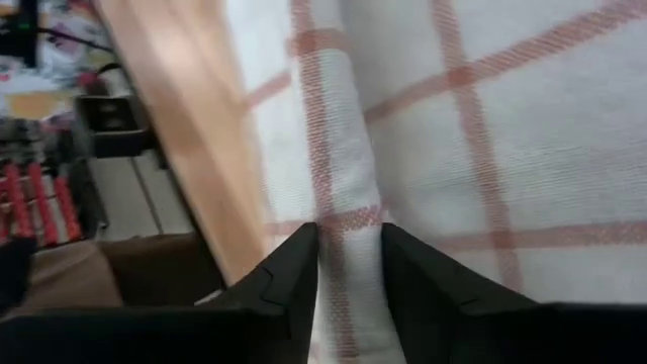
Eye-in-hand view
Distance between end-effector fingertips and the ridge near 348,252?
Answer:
~8 mm
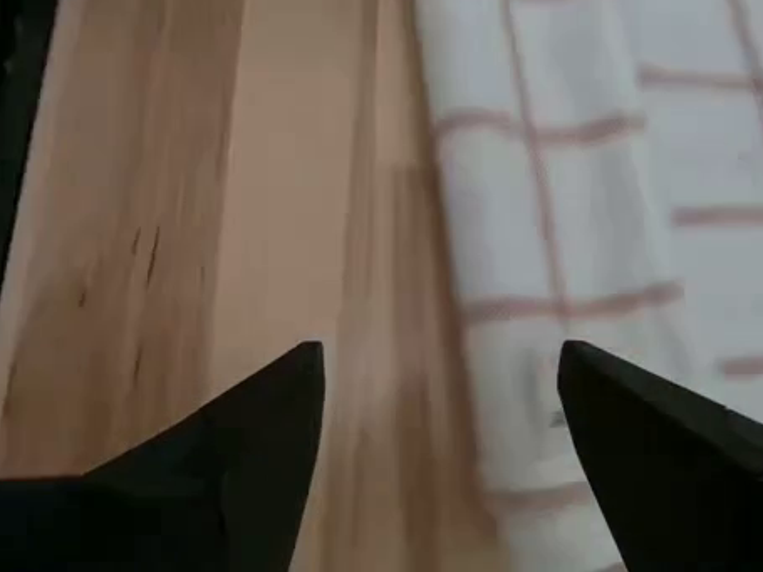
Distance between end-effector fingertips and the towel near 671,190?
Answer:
~130 mm
